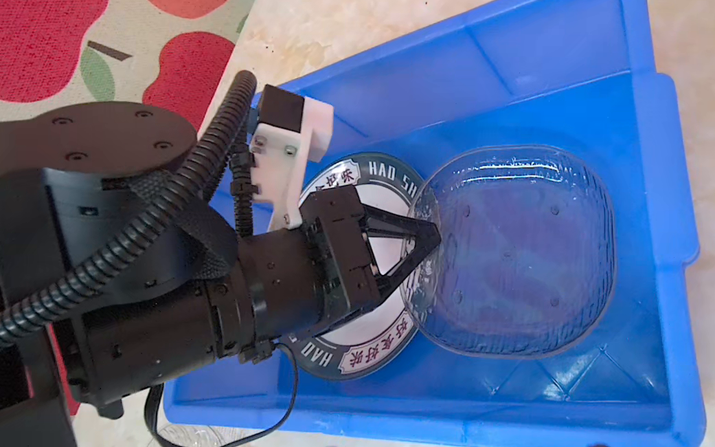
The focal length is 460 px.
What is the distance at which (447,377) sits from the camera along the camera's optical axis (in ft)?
1.113

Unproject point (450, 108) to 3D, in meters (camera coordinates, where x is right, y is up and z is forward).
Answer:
(0.081, 0.091, 0.376)

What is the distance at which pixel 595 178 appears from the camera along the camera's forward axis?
296 mm

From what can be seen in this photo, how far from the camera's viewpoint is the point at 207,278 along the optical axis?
0.803 ft

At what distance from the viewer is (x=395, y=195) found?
0.399 metres

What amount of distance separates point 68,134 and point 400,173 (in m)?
0.240

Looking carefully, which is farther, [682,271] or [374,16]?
[374,16]

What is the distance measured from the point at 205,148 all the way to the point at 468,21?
0.182m

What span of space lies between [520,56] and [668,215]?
164 mm

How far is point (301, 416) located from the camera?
296 mm

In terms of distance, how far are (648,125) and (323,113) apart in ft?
0.640

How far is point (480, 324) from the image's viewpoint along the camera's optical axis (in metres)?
0.325

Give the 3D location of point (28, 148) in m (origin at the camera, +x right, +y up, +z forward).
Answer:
(-0.110, 0.025, 0.191)

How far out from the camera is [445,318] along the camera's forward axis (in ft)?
1.119

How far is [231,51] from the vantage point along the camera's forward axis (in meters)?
0.739

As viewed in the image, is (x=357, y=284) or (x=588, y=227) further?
(x=588, y=227)

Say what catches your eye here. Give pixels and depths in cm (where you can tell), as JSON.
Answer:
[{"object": "bin", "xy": [683, 188], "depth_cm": 18.1}, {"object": "glass plate", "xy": [516, 249]}]

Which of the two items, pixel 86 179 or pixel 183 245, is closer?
pixel 86 179
